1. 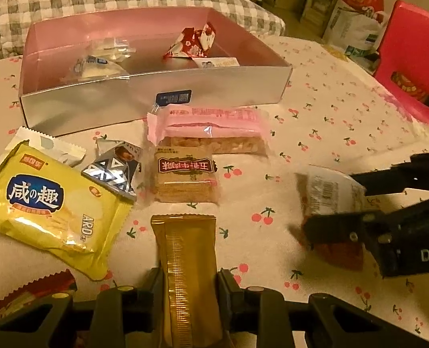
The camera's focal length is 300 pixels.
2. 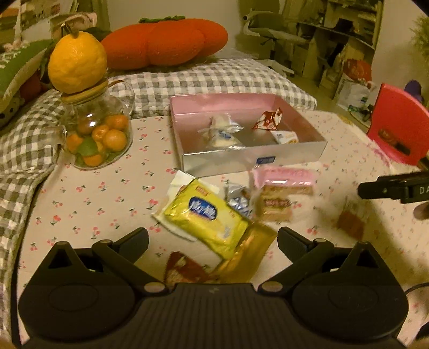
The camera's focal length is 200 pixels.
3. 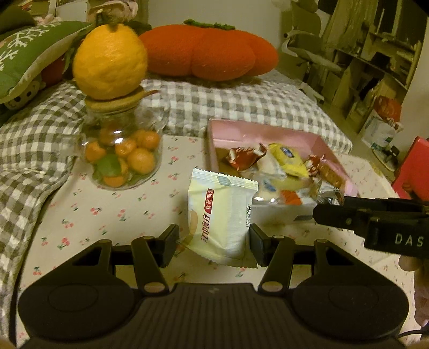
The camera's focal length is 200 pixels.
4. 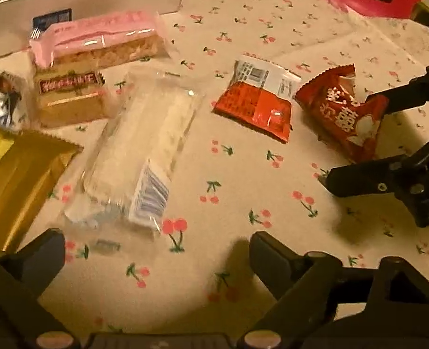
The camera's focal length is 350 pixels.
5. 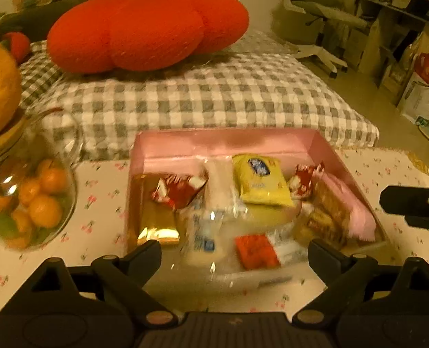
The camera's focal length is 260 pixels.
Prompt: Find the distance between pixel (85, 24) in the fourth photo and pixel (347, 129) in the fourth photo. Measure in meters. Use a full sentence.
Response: The vector from pixel (85, 24) in the fourth photo to pixel (347, 129) in the fourth photo has a length of 0.187 metres.

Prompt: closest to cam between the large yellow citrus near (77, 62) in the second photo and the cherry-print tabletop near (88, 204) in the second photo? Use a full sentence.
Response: Out of the large yellow citrus near (77, 62) in the second photo and the cherry-print tabletop near (88, 204) in the second photo, closest to the camera is the large yellow citrus.

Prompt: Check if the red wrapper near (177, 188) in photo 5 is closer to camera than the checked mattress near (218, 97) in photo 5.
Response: Yes.

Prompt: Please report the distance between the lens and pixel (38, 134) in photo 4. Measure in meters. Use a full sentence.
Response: The distance between the camera and pixel (38, 134) in photo 4 comes out to 0.173 metres.

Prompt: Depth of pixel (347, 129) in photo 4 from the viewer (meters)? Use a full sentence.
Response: Measured from the camera, pixel (347, 129) in photo 4 is 0.215 metres away.

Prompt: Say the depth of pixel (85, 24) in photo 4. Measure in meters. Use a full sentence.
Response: From where the picture was taken, pixel (85, 24) in photo 4 is about 0.210 metres away.

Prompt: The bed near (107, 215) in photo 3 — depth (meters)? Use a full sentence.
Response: The bed near (107, 215) in photo 3 is at a depth of 0.235 metres.

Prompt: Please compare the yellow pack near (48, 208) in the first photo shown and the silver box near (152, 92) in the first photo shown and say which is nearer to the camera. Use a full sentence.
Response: Comparing how far the yellow pack near (48, 208) in the first photo shown and the silver box near (152, 92) in the first photo shown are from the camera, the nearer is the yellow pack.

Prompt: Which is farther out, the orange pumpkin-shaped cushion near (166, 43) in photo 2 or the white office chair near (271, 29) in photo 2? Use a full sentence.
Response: Comparing the orange pumpkin-shaped cushion near (166, 43) in photo 2 with the white office chair near (271, 29) in photo 2, the object at greater depth is the white office chair.

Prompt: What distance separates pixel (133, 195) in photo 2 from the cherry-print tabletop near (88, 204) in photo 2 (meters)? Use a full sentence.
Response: The straight-line distance between pixel (133, 195) in photo 2 and the cherry-print tabletop near (88, 204) in photo 2 is 0.069 metres.

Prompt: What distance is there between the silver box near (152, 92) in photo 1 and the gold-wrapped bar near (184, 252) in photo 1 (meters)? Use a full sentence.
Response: A string stretched from the silver box near (152, 92) in photo 1 to the gold-wrapped bar near (184, 252) in photo 1 would measure 0.139 metres.

